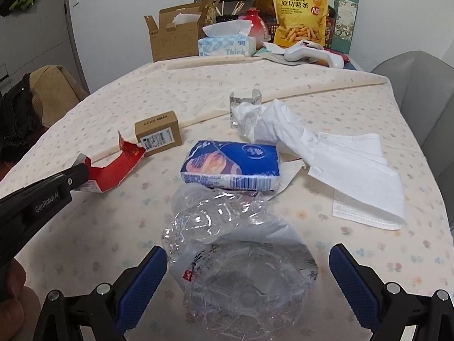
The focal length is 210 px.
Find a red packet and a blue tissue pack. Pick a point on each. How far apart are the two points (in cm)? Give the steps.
Red packet: pixel (114, 172), depth ~ 17.5 cm
Blue tissue pack: pixel (234, 166), depth ~ 14.9 cm
Difference across the image ~ 12.3 cm
Depth difference = 17.5 - 14.9 = 2.6 cm
Straight-line distance = sqrt(difference across the image**2 + depth difference**2) = sqrt(12.3**2 + 2.6**2) = 12.6 cm
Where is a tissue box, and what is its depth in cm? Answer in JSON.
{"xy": [227, 44], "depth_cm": 42.0}
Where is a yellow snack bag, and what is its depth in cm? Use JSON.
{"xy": [300, 15], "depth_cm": 50.8}
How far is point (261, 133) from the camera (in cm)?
18.0
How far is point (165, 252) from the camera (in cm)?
10.4
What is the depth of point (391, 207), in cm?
13.5
